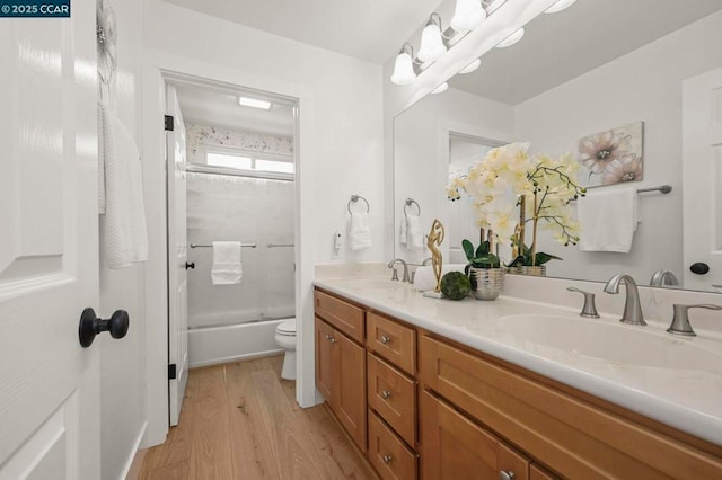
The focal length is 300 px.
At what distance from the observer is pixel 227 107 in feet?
8.96

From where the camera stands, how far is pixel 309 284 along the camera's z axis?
1930 mm

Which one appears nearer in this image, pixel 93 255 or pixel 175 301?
pixel 93 255

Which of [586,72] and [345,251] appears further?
[345,251]

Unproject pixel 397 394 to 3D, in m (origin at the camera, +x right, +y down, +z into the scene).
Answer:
(0.13, 0.55, 1.05)

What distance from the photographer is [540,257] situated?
3.92 feet

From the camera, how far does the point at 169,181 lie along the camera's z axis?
168 centimetres

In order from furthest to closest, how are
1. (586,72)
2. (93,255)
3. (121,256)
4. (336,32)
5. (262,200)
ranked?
(262,200), (336,32), (586,72), (121,256), (93,255)

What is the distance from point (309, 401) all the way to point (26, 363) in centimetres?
177

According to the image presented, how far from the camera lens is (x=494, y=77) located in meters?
1.41

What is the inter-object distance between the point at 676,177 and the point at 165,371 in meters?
2.29

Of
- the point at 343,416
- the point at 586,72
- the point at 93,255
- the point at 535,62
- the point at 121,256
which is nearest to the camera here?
the point at 93,255

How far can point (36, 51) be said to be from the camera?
387mm

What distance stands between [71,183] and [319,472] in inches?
57.3

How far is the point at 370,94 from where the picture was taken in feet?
7.19

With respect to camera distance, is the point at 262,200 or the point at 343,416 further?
the point at 262,200

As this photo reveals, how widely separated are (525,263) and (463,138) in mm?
724

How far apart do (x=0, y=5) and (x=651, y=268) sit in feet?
4.76

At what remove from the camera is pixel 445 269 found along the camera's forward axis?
4.81 ft

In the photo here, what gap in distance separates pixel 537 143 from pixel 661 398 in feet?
3.32

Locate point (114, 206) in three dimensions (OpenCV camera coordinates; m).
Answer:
(-0.68, -0.09, 0.82)

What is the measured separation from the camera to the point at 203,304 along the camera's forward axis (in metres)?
2.88

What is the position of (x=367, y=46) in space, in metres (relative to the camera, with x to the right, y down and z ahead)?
(0.04, -1.31, 2.00)
